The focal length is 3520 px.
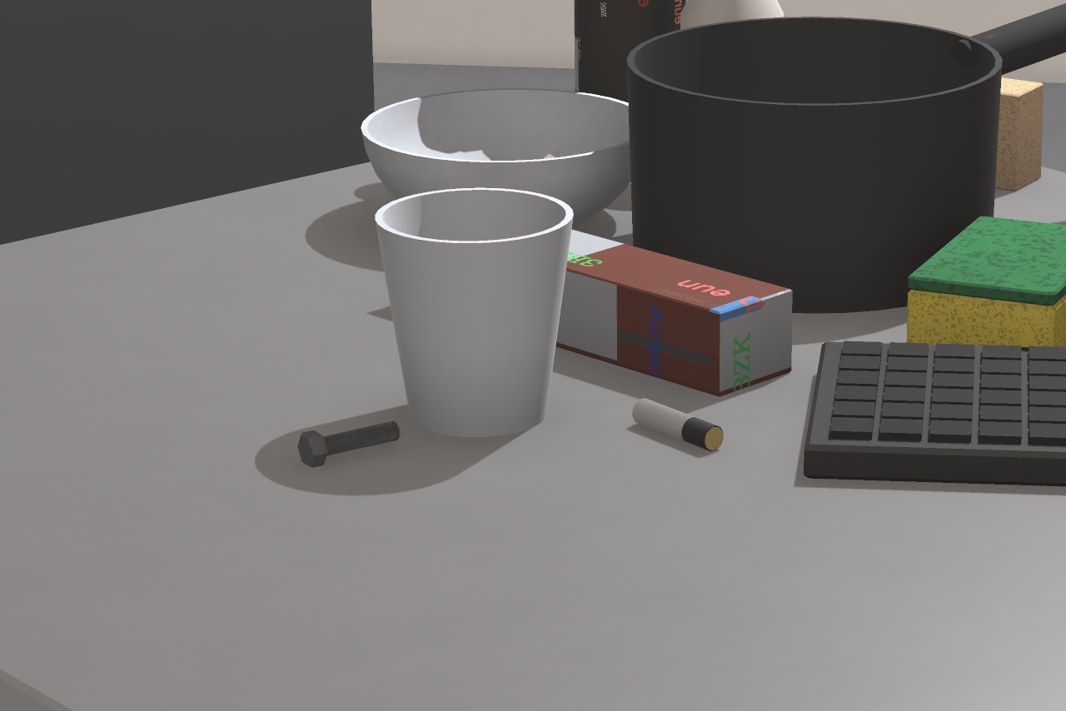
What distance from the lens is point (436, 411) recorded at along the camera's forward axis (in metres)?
1.405

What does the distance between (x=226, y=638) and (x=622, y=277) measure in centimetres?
33.0

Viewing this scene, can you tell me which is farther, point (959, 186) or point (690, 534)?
point (959, 186)

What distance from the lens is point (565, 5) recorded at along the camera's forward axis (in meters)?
5.348

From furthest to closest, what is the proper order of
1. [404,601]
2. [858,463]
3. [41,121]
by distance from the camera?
[41,121] → [858,463] → [404,601]

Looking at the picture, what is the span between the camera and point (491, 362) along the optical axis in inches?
54.76

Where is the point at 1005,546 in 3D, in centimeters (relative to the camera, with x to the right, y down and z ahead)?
(17.2, 7.0, 128.5)

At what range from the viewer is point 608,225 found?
1.687 metres

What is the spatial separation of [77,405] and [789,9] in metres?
3.917

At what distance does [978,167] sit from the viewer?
1569mm

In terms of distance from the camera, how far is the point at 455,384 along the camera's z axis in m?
1.396

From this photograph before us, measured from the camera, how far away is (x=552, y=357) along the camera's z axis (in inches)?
55.73

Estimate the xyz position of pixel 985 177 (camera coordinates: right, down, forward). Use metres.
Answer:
(0.203, -0.080, 1.578)

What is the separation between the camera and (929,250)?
1556 millimetres

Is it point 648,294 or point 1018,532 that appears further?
point 648,294

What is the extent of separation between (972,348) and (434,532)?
0.880 feet

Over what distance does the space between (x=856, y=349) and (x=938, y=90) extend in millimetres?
247

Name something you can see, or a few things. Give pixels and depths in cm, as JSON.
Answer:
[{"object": "cup", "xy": [475, 304], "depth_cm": 137.9}, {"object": "sponge", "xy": [993, 287], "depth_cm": 146.4}]
